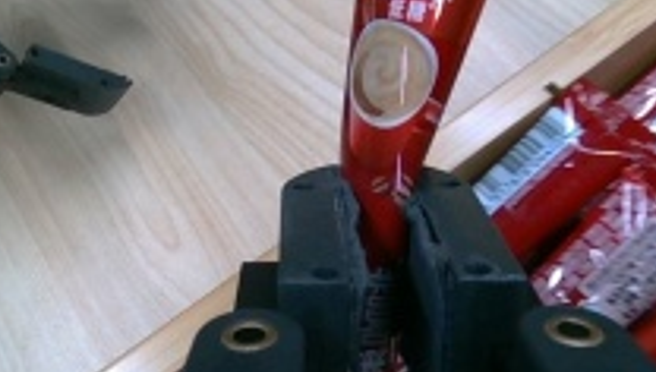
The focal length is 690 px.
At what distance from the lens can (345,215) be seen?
3.59 inches

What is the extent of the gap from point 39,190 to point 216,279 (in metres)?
0.09

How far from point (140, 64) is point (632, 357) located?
272mm

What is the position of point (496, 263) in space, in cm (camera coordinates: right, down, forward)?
(1.9, 0.9, 7.8)

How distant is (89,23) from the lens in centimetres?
32.0

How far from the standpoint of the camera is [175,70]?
0.978ft

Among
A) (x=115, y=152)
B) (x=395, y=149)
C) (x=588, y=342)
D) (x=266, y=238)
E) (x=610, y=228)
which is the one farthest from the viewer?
(x=115, y=152)

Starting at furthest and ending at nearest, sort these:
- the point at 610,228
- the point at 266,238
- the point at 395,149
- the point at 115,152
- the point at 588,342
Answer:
the point at 115,152, the point at 266,238, the point at 610,228, the point at 395,149, the point at 588,342

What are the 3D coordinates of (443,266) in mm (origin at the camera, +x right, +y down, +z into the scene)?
(13, 9, 80)

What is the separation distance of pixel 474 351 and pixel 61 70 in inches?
8.36

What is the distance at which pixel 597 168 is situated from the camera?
16.9 centimetres

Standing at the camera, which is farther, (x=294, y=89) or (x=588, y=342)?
(x=294, y=89)

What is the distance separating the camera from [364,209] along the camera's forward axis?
0.10 meters

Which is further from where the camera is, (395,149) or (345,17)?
(345,17)

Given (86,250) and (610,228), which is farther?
(86,250)

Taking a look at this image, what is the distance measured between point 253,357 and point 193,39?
0.848 ft

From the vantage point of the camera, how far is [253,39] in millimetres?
300

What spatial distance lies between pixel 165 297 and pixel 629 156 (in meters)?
0.16

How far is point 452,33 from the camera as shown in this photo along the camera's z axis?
8.4 centimetres

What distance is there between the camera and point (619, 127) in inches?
6.81

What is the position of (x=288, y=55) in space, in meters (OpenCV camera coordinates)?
(-0.017, -0.056, 0.293)

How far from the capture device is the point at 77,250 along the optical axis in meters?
0.26

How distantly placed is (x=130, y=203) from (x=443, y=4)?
211mm
